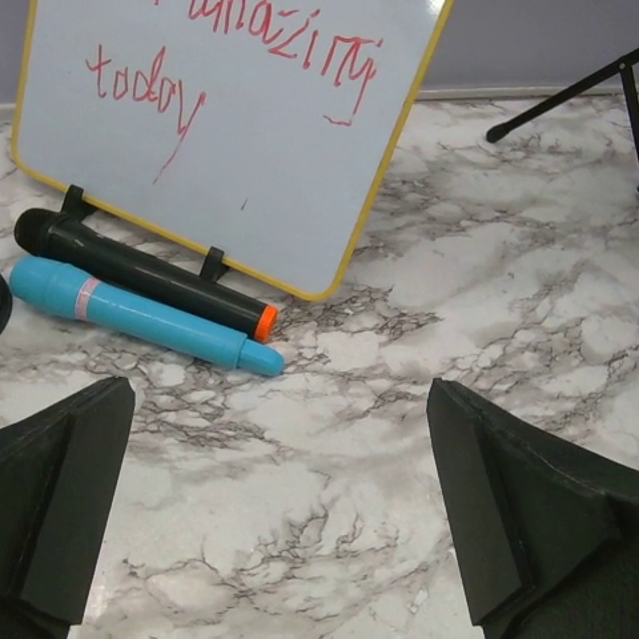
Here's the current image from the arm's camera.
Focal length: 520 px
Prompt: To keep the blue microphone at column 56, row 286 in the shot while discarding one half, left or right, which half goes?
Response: Right.

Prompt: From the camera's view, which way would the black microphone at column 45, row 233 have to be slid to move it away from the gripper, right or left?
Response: Left.

